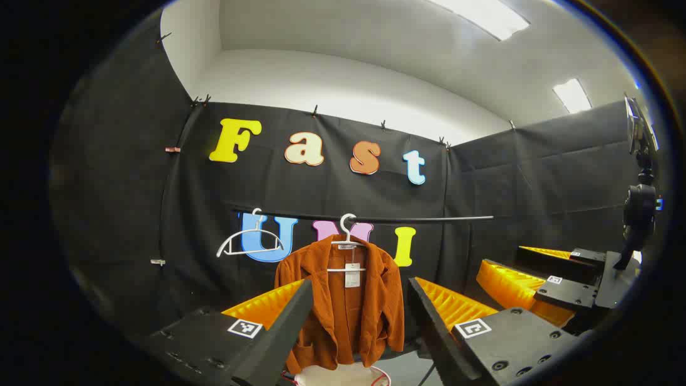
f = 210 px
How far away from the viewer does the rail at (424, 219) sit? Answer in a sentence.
Along the camera's viewing axis, the rail at (424, 219) is 51.1 cm out.
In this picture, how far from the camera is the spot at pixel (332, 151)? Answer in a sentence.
From the viewpoint of this photo, the spot at pixel (332, 151) is 124.5 cm away.
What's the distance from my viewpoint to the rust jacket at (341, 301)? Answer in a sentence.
In camera coordinates, the rust jacket at (341, 301) has a depth of 54.7 cm.
